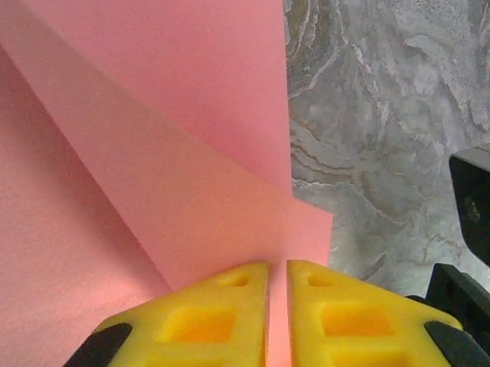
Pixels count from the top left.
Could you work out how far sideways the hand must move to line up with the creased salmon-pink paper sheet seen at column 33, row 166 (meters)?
0.048 m left
